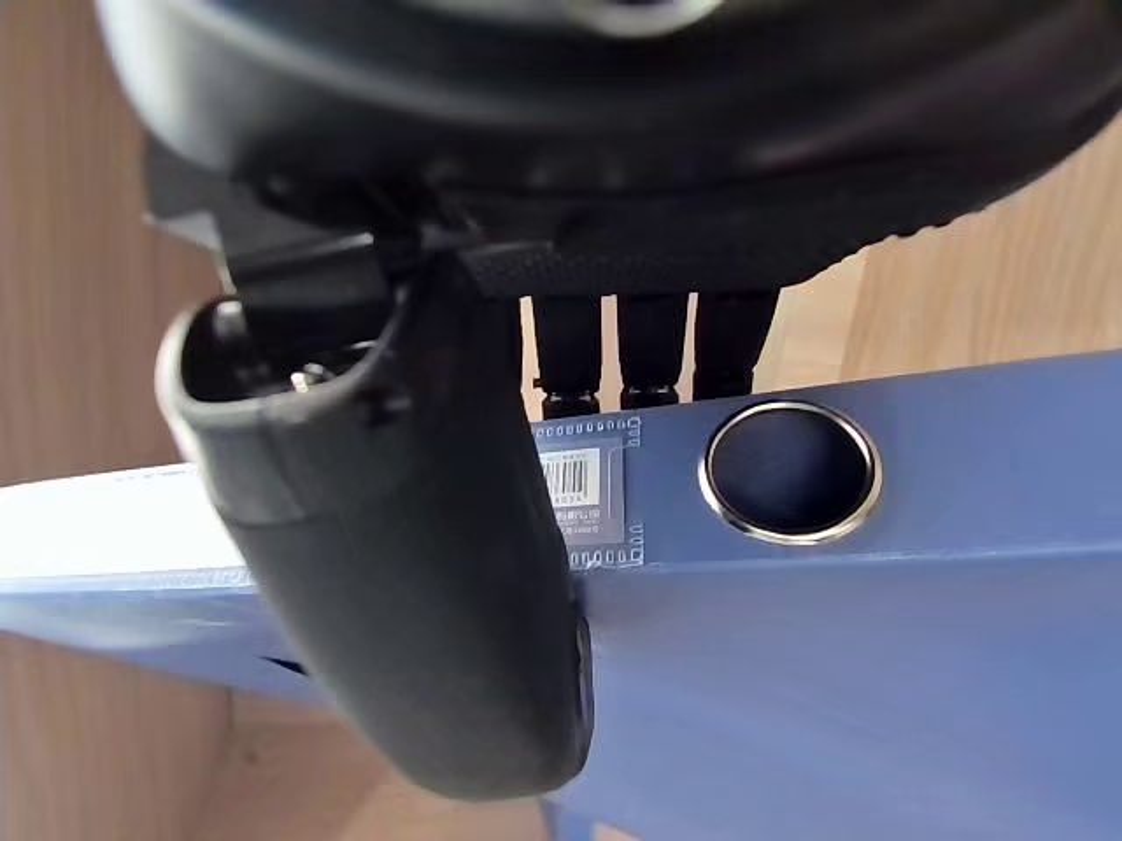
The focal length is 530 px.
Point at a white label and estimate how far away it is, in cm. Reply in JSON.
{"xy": [570, 472], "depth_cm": 10.2}
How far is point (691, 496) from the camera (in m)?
0.093
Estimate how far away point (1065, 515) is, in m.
0.079
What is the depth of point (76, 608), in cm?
12.8
